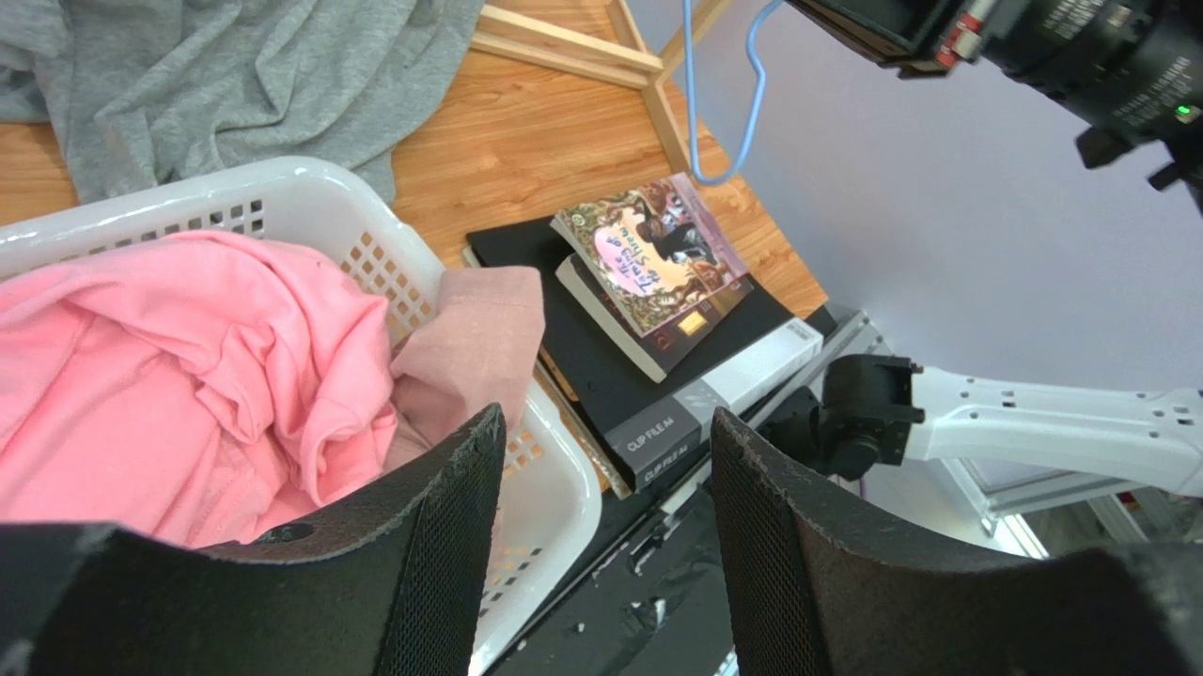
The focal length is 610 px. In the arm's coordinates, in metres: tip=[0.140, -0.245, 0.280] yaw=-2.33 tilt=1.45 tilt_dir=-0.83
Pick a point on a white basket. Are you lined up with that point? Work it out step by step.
White basket: pixel (294, 200)
Going straight down, the gripper lands at: (356, 589)
Error right in the image ≈ -0.093 m
Error up in the image ≈ 0.174 m
Image right, in the arm's axes = (cos(yaw), sin(yaw)) = (cos(-2.33), sin(-2.33)) = (-0.688, -0.725)
Image up, in the arm's axes = (-sin(yaw), cos(yaw)) = (0.725, -0.688)
Move = error right × image right + error up × image up = -0.093 × (-0.688, -0.725) + 0.174 × (0.725, -0.688) = (0.190, -0.052) m
Goal = tip + move = (0.140, -0.245) + (0.190, -0.052) = (0.330, -0.297) m
Distance to move = √(0.190² + (-0.052)²) = 0.197 m
Lined up (within 0.02 m)? 0.197 ≥ 0.02, so no
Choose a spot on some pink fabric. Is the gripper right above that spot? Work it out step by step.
Pink fabric: pixel (198, 419)
Going straight down, the gripper lands at: (356, 589)
Error right in the image ≈ -0.097 m
Error up in the image ≈ 0.049 m
Image right, in the arm's axes = (cos(yaw), sin(yaw)) = (cos(-2.33), sin(-2.33)) = (-0.688, -0.725)
Image up, in the arm's axes = (-sin(yaw), cos(yaw)) = (0.725, -0.688)
Move = error right × image right + error up × image up = -0.097 × (-0.688, -0.725) + 0.049 × (0.725, -0.688) = (0.102, 0.037) m
Goal = tip + move = (0.140, -0.245) + (0.102, 0.037) = (0.242, -0.208) m
Distance to move = √(0.102² + 0.037²) = 0.109 m
Lined up (within 0.02 m)? 0.109 ≥ 0.02, so no
